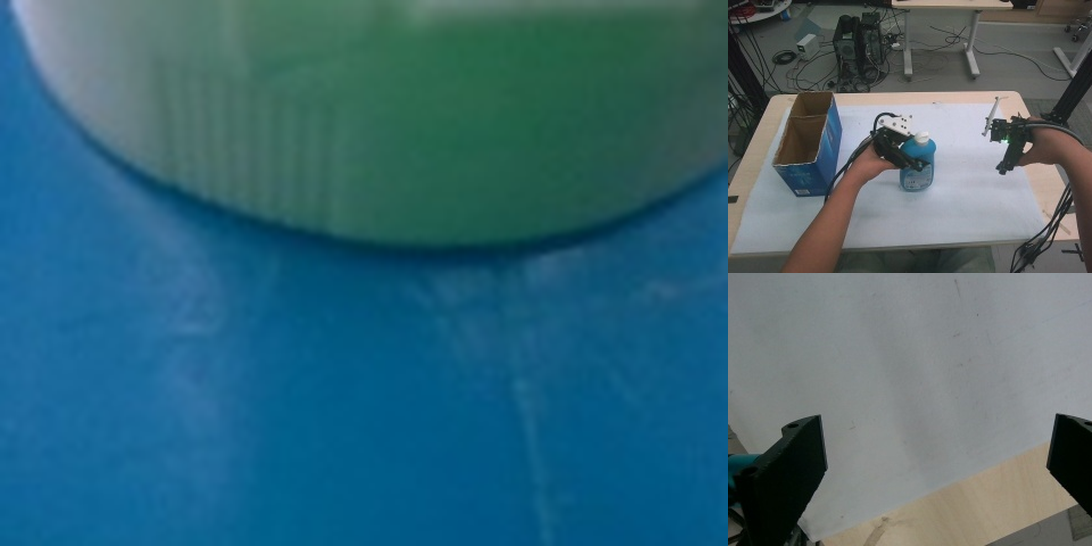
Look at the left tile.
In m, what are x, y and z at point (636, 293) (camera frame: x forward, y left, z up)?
(0.073, -0.017, -0.001)

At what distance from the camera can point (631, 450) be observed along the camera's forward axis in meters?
0.068

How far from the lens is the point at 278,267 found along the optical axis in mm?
71

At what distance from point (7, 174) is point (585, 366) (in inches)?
1.62

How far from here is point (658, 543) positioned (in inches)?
2.62

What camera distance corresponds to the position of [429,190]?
0.070 meters

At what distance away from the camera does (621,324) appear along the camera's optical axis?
0.235ft

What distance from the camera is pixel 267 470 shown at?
6.5 centimetres

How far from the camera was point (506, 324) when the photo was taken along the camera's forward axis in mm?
70

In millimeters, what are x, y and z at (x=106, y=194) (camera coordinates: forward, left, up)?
(74, 17, 5)

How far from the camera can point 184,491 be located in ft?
0.213

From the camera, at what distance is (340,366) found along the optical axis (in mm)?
68

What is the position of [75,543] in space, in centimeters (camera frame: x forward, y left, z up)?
(6.6, 1.7, -1.6)
